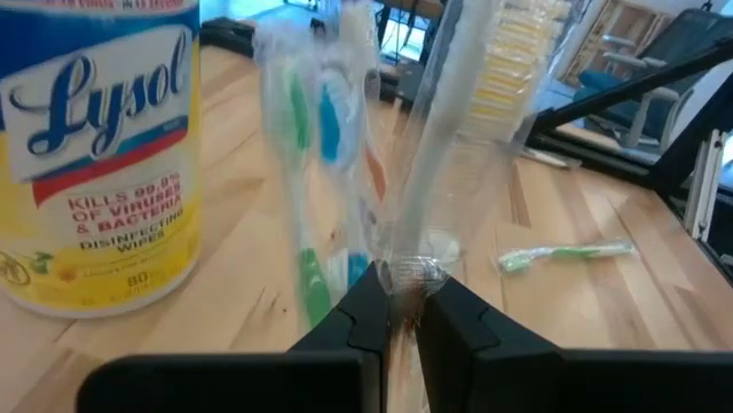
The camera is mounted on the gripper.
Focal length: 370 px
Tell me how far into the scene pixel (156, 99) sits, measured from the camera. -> Approx. 15.5 cm.
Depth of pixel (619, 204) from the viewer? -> Approx. 49.5 cm.
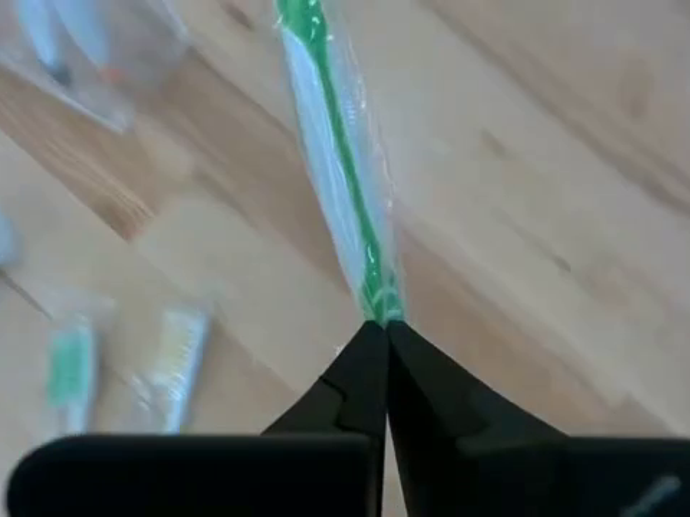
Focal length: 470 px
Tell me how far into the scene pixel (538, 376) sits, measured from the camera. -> Approx. 18.6 cm.
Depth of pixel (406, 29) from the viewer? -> Approx. 19.5 cm.
